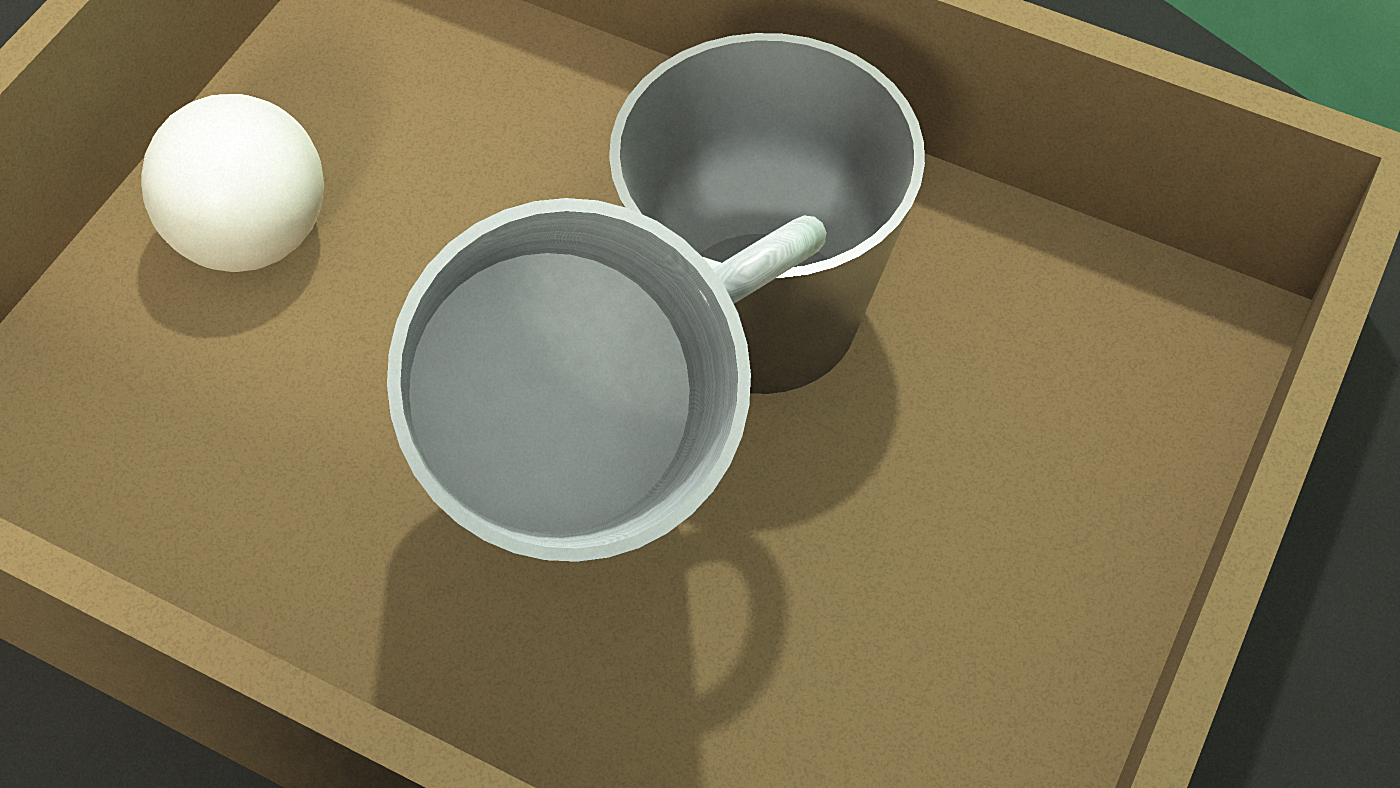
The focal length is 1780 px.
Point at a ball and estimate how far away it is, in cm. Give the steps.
Position in the image: (232, 182)
Opposite edges: (141, 183), (323, 183)
Size in the image = 323 - 141 = 182 px
Actual size ~ 5.5 cm
Depth = focal length * actual size / size in the image = 1780 * 5.5 / 182 = 53.8 cm
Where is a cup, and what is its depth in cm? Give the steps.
Position in the image: (768, 166)
Opposite edges: (692, 48), (868, 304)
Size in the image = sqrt((868 - 692)**2 + (304 - 48)**2) = 311 px
Actual size ~ 9.3 cm
Depth = focal length * actual size / size in the image = 1780 * 9.3 / 311 = 53.2 cm
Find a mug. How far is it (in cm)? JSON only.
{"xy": [577, 374], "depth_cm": 49.4}
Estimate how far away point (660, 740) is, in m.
0.501
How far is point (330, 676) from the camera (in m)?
0.513
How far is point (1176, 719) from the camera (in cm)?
42.7
